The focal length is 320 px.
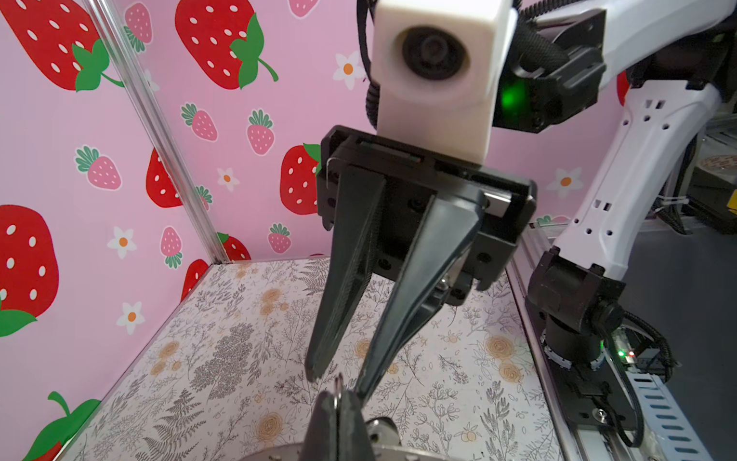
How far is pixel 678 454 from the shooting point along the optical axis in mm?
377

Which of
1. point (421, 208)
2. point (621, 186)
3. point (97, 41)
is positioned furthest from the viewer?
point (97, 41)

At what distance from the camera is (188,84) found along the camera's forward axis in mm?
667

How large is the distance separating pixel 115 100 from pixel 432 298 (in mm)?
799

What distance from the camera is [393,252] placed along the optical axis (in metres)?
0.17

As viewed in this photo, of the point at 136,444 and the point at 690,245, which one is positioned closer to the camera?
the point at 136,444

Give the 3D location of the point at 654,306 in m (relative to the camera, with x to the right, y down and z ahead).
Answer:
(0.420, 0.104, 0.525)

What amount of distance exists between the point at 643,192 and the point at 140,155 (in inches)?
34.65

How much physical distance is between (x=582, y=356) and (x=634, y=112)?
280 mm

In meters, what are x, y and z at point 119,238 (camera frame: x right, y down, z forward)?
(-0.524, 0.015, 0.630)

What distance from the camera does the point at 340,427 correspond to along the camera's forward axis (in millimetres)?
79

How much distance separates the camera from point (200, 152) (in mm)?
753

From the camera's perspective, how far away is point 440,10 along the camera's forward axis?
3.22 inches

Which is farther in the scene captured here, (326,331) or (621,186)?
(621,186)

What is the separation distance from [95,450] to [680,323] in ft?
2.90

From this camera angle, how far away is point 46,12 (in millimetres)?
516

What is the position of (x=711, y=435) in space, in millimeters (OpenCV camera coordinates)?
(364, 203, 388)

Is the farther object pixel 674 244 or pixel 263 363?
pixel 674 244

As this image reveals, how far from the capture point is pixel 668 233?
641 millimetres

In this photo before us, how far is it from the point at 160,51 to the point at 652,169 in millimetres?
840

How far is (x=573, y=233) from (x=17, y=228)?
805 mm

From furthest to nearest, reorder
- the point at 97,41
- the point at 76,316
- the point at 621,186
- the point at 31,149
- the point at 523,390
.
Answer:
the point at 97,41 → the point at 76,316 → the point at 31,149 → the point at 523,390 → the point at 621,186

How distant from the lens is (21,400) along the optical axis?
0.45 metres
